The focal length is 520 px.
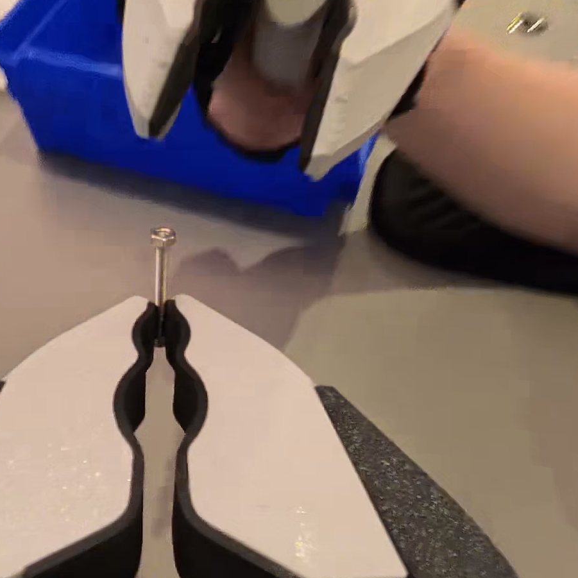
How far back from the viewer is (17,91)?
387mm

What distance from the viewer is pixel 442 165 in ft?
1.236

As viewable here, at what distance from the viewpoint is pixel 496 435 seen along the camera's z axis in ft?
1.180

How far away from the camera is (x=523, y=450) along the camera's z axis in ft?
1.173

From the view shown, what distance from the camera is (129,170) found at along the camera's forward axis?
17.39 inches

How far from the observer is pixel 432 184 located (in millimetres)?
456

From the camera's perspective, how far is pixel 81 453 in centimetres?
7.3

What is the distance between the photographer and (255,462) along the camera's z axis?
0.259ft

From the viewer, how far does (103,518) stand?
64 mm
